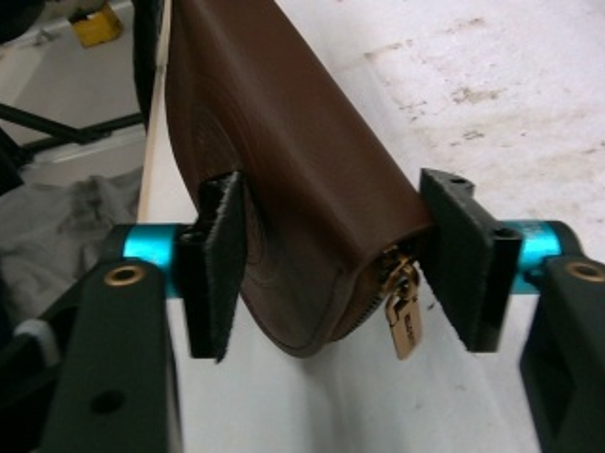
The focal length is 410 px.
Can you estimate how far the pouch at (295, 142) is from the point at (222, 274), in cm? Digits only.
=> 3.6
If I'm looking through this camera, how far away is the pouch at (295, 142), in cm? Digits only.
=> 9.8
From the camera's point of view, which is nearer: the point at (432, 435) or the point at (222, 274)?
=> point at (222, 274)
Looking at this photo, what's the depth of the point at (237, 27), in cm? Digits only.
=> 11.3
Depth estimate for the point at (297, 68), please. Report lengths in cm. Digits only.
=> 11.1
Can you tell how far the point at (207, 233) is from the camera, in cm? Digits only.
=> 7.8
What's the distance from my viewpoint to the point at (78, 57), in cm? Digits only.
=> 216.3
